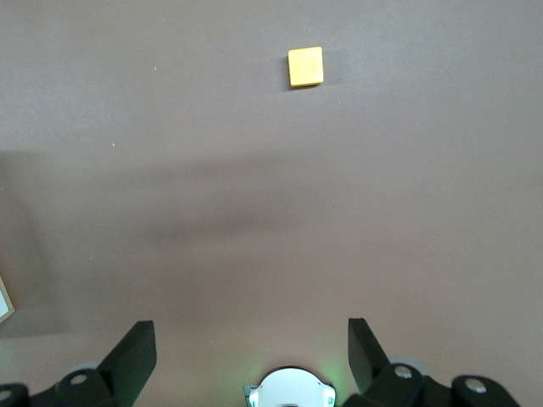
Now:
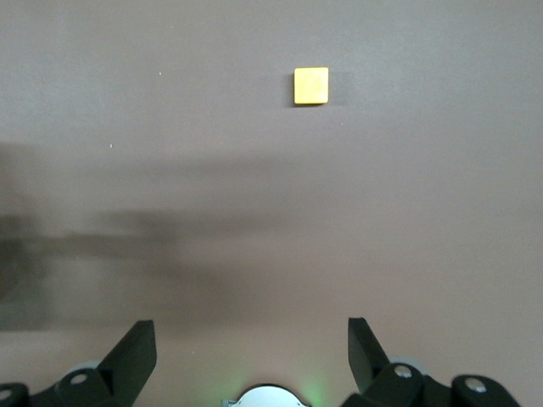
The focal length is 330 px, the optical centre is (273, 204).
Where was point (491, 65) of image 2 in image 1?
[484, 30]
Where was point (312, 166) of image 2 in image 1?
[313, 147]
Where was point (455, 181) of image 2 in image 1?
[456, 150]
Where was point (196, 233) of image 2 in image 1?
[204, 224]
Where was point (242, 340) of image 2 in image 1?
[258, 325]
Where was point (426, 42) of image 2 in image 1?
[417, 13]
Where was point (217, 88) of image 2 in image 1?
[213, 78]
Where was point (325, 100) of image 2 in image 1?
[321, 80]
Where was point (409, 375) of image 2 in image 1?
on the gripper
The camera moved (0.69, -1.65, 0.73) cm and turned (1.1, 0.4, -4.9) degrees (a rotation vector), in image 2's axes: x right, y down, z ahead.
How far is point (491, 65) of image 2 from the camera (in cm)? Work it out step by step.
In image 1: (484, 30)
Lens distortion: small
With the camera's turn undone = (484, 30) rotated by (-1.1, -0.4, 4.9) degrees = (492, 57)
Disparity in y = 57 − 65 = -8 px, too small to triangulate
Estimated depth ≈ 50.1 cm
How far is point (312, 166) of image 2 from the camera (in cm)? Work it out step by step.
In image 1: (313, 147)
Lens distortion: small
With the camera's turn undone = (313, 147) rotated by (-1.1, -0.4, 4.9) degrees = (315, 157)
Disparity in y = 157 − 166 = -9 px, too small to triangulate
Estimated depth ≈ 56.2 cm
